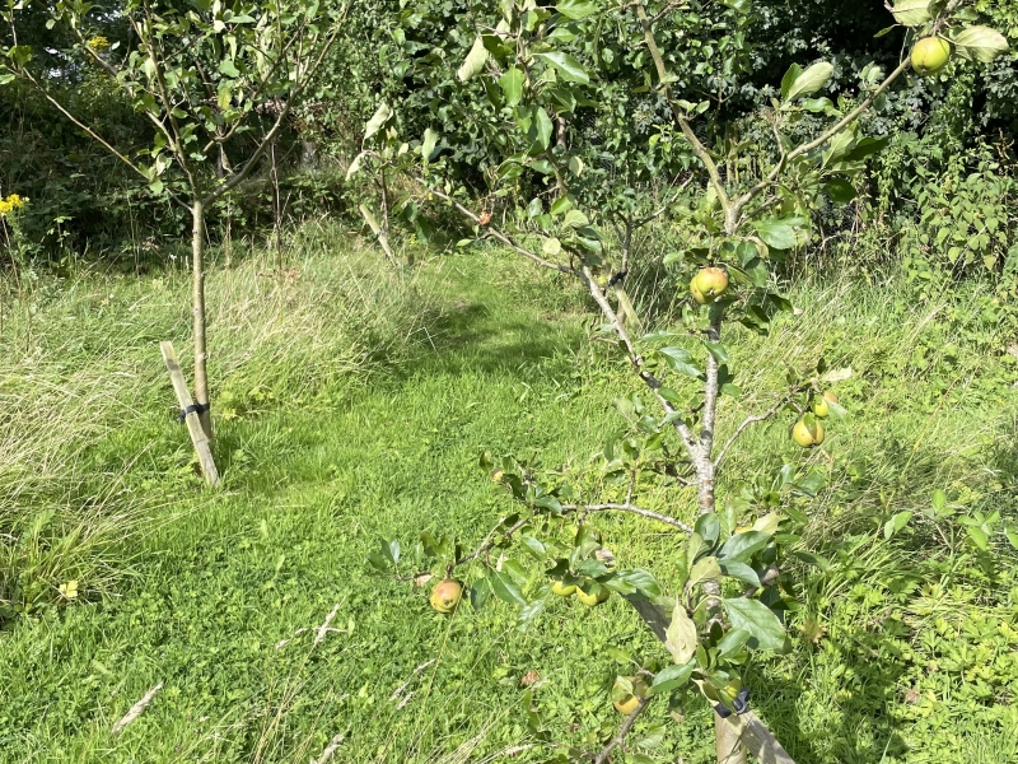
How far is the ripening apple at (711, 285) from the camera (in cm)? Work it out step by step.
Endpoints: (689, 285), (728, 285)
Actual size ~ 6.7 cm
Size in the image = 728 - 689 = 39 px
Focal length ~ 770 px
Depth = focal length * actual size / size in the image = 770 * 6.7 / 39 = 132.3 cm
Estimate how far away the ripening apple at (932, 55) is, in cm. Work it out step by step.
Endpoints: (909, 55), (950, 55)
Actual size ~ 6.0 cm
Size in the image = 950 - 909 = 41 px
Depth = focal length * actual size / size in the image = 770 * 6.0 / 41 = 112.7 cm
